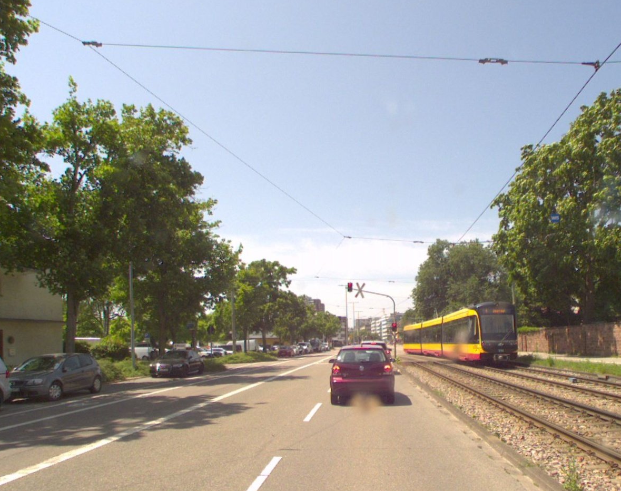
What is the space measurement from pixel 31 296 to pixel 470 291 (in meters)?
60.3

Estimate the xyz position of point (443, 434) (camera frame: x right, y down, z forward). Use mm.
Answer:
(2133, 2955, 7606)

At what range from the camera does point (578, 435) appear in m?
6.78

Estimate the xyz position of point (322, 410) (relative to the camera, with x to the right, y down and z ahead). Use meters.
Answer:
(0.28, 3.69, 11.16)

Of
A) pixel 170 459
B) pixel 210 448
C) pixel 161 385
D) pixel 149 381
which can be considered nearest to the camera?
pixel 170 459

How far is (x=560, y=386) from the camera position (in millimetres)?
15085

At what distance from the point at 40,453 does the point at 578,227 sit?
31168 millimetres

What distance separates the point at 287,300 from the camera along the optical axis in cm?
6206

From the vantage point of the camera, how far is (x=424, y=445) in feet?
22.7

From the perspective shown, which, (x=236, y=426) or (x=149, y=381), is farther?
(x=149, y=381)

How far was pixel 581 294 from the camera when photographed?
35.1m

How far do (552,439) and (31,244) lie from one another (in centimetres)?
2094

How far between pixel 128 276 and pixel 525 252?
27.0 meters

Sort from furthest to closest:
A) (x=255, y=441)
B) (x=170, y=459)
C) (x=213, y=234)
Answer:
(x=213, y=234), (x=255, y=441), (x=170, y=459)

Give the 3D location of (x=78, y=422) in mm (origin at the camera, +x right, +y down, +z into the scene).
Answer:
(-4871, 3704, 10788)

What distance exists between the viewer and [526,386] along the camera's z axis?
15.4m

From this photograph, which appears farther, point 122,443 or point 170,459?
point 122,443

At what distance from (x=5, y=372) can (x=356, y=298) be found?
1172 inches

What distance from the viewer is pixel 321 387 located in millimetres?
16894

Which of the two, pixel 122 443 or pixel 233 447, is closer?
pixel 233 447

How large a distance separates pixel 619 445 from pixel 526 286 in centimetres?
3243

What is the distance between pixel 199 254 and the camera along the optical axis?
32.2 m

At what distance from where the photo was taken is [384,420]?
9.30m
